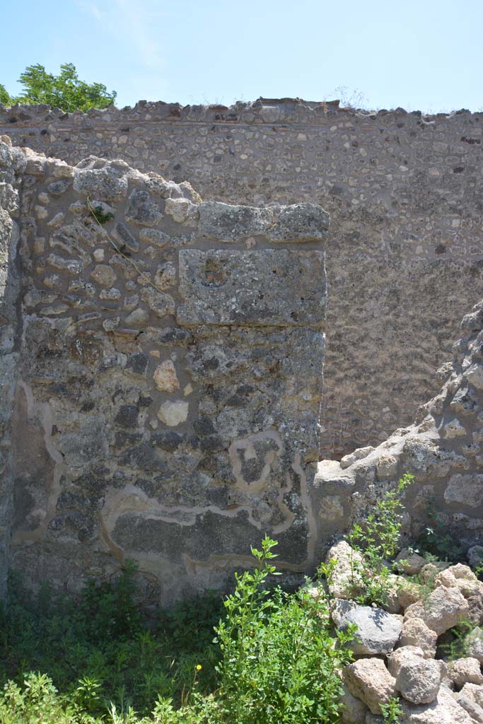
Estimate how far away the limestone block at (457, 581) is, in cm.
275.0
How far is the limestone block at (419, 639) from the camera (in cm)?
246.7
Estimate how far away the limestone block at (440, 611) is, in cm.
257.6
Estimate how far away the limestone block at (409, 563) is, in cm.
292.6
